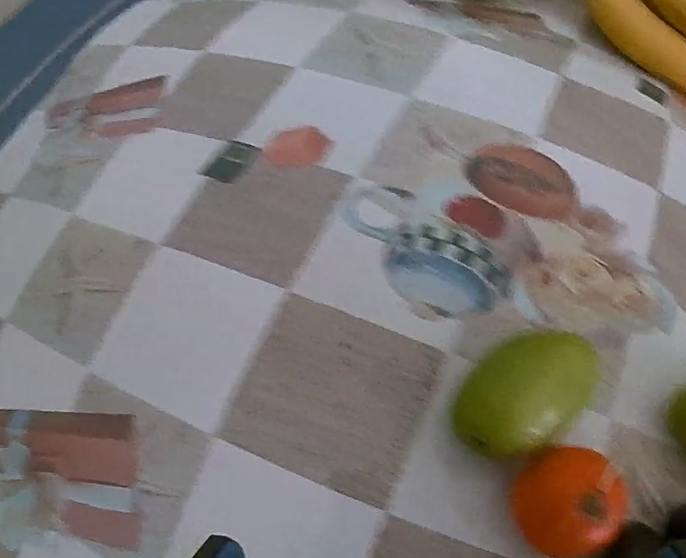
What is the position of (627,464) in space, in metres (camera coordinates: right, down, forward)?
(0.101, 0.063, 0.144)

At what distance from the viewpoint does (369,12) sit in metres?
0.278

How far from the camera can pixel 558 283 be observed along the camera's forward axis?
0.181 metres

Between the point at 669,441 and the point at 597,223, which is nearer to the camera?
the point at 669,441

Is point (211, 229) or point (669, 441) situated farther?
point (211, 229)

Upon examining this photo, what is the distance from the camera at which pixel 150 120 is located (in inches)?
9.69

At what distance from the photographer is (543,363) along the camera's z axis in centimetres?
13.5

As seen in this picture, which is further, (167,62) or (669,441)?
(167,62)

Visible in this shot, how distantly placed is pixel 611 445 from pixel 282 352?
0.124 meters

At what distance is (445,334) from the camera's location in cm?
17.4

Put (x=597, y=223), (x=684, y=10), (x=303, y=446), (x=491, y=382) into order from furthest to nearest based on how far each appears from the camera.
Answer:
(x=684, y=10), (x=597, y=223), (x=303, y=446), (x=491, y=382)

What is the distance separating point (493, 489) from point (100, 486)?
144 mm

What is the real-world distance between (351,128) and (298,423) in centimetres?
13.8

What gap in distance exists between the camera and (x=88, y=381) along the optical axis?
0.580ft

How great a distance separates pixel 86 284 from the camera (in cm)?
19.9

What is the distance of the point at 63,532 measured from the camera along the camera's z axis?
0.148 metres

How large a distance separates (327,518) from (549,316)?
0.110 m

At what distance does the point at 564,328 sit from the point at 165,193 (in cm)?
18.4

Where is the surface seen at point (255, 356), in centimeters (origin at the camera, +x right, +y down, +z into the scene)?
(-3.2, 2.7, 17.5)

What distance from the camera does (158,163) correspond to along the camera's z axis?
22.9 centimetres

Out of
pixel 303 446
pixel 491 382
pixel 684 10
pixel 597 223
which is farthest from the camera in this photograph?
pixel 684 10

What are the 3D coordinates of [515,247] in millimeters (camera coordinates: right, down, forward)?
(69, -14, 190)

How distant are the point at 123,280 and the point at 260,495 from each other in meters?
0.109
